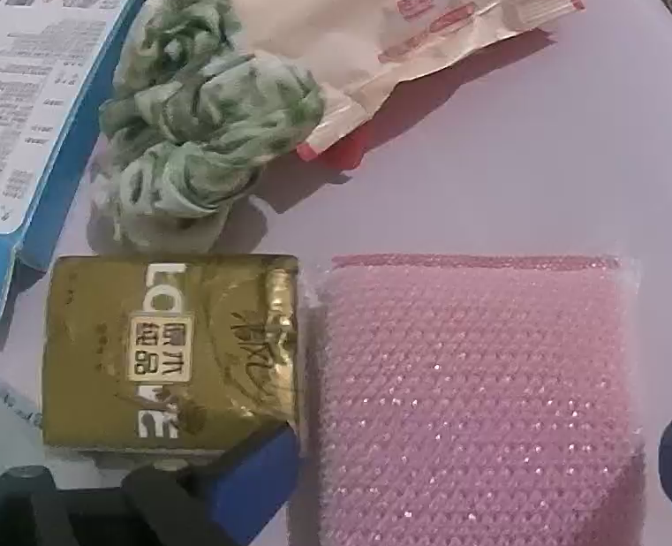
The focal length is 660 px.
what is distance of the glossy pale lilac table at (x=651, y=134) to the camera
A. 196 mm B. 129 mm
A. 196 mm

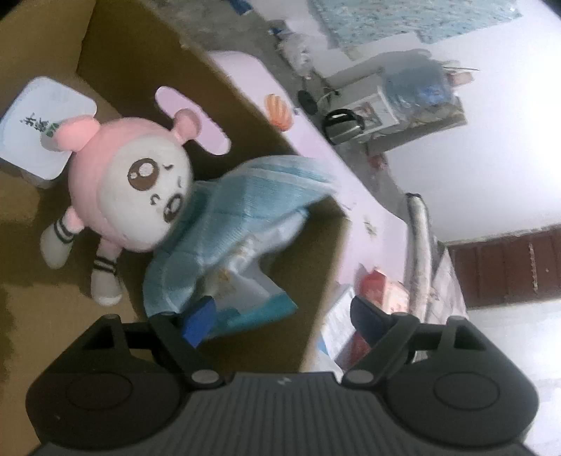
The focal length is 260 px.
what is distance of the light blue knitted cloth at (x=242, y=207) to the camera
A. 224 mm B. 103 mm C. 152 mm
C. 152 mm

